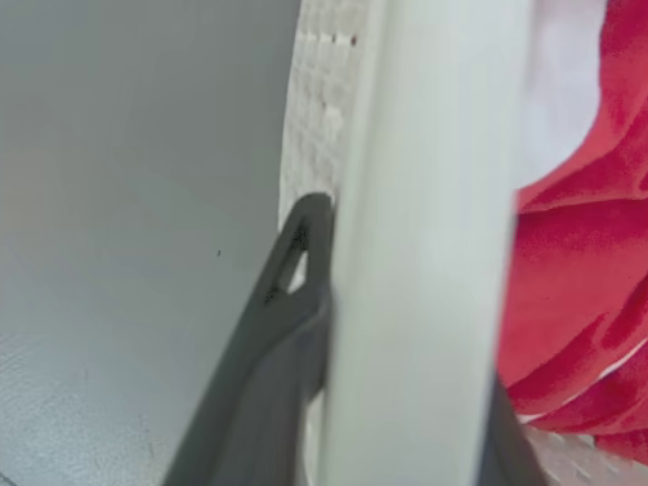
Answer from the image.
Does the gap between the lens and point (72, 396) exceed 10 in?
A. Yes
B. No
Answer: B. No
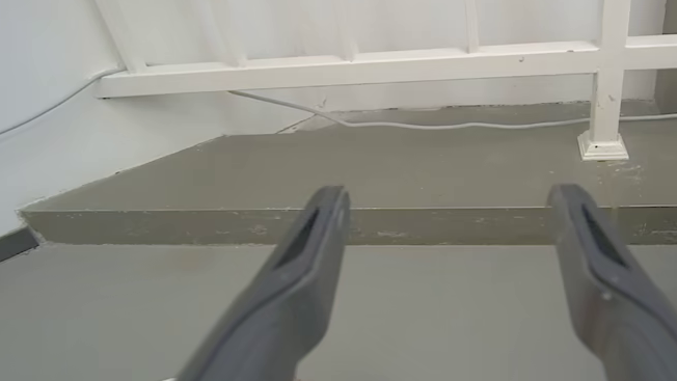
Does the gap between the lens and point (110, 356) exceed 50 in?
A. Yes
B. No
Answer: B. No
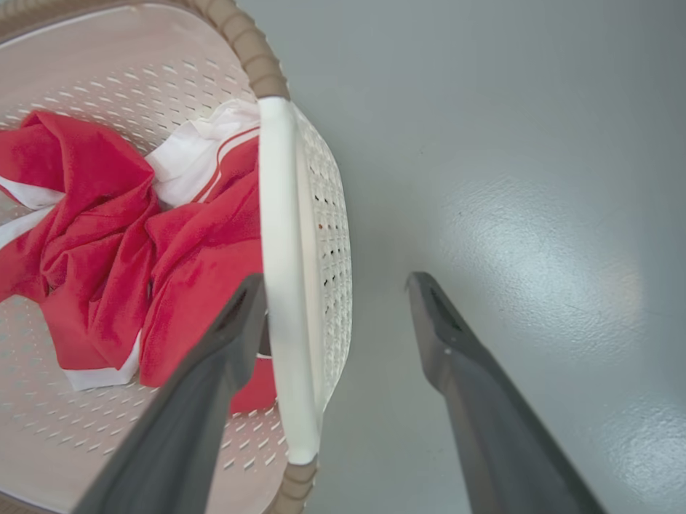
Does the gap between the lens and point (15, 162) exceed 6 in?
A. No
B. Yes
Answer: B. Yes
